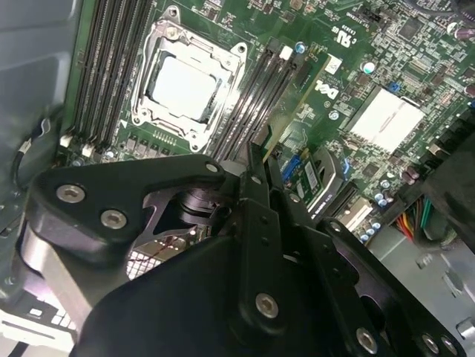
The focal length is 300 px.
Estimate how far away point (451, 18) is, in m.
0.20
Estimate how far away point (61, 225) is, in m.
0.07
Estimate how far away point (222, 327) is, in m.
0.06
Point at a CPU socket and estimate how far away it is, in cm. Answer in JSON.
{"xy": [188, 76], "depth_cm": 23.1}
